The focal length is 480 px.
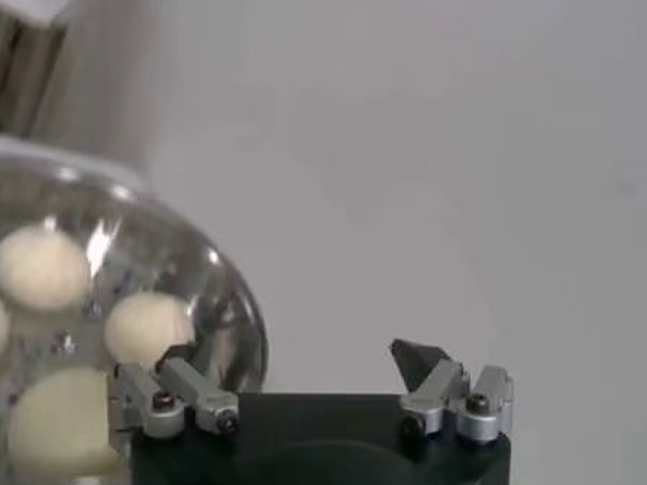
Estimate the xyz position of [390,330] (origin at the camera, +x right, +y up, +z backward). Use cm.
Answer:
(6.8, -9.2, -51.1)

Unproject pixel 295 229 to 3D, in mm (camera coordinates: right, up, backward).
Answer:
(-38, 17, -635)

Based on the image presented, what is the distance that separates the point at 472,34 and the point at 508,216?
18.2cm

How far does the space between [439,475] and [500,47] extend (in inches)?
16.46

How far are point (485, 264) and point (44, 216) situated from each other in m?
0.397

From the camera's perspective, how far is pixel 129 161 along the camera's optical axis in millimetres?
800

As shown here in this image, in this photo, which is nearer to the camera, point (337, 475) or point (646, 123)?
point (337, 475)

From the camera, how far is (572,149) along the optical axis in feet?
1.307

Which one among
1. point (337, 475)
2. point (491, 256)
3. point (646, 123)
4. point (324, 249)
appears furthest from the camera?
point (324, 249)

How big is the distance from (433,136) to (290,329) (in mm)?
300

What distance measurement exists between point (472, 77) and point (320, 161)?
0.697 ft

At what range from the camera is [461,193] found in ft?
1.530

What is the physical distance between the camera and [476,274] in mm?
447

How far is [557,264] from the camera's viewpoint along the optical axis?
1.308ft

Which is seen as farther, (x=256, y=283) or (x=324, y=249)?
(x=256, y=283)

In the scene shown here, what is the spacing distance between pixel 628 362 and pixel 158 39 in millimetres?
1032

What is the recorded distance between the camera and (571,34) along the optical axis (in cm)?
40.7

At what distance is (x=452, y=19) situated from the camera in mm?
490

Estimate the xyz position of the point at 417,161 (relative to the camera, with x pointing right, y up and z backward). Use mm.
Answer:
(96, 84, -505)

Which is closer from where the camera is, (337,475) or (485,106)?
(337,475)

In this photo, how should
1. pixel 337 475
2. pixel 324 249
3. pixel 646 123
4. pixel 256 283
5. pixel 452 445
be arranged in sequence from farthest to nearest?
pixel 256 283, pixel 324 249, pixel 646 123, pixel 452 445, pixel 337 475

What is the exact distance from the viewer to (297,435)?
0.144 m

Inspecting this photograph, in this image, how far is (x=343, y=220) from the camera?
22.60 inches
